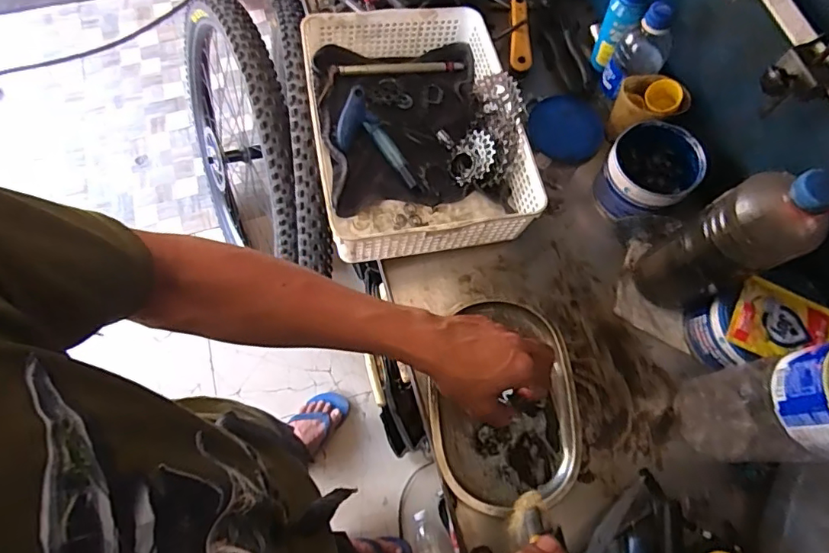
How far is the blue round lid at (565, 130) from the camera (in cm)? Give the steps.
Opposite edges: (526, 130), (604, 130)
True size ≈ 10.7 cm
Size in the image = 604 - 526 = 78 px
Focal length ≈ 520 px
Distance from the camera = focal length · true size / size in the image = 520 · 10.7 / 78 = 71.3 cm
